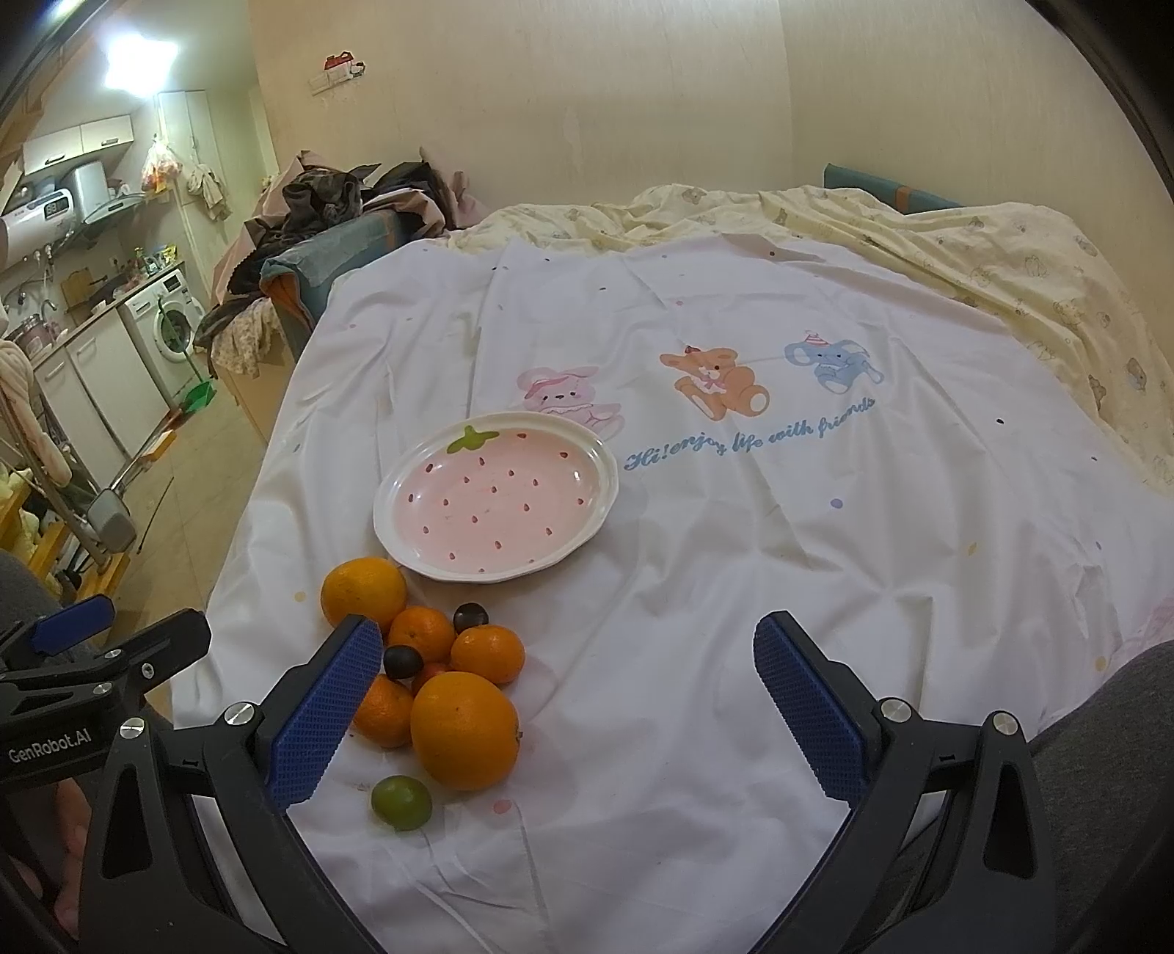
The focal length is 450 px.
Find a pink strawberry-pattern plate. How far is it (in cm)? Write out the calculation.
Position in the image: (412, 544)
Opposite edges: (377, 536), (615, 459)
Apparent size = √((615 - 377)² + (536 - 459)²) = 250 px
Physical size ≈ 19.8 cm
Distance = focal length · physical size / apparent size = 450 · 19.8 / 250 = 35.6 cm
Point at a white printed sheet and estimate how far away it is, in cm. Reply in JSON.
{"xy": [734, 588], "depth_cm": 27.8}
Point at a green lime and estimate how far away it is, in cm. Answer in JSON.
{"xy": [400, 802], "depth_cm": 17.4}
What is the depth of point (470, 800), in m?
0.191
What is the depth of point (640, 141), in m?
1.312
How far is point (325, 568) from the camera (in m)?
0.314
